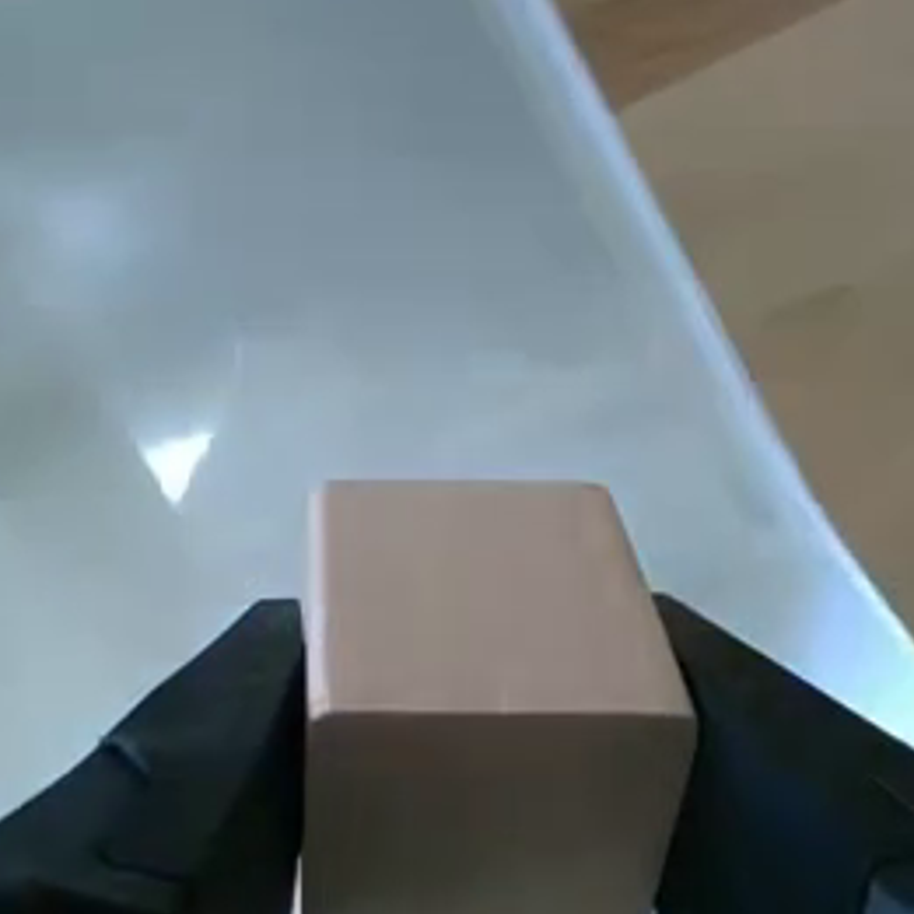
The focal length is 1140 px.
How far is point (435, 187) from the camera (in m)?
0.196
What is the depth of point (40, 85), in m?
0.197
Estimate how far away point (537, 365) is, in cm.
20.3
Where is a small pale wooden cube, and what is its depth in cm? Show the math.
Location: (502, 709)
Opposite edges: (309, 723), (695, 723)
Size in the image = 695 - 309 = 386 px
Real size ≈ 2.8 cm
Distance from the camera = focal length * real size / size in the image = 1140 * 2.8 / 386 = 8.3 cm
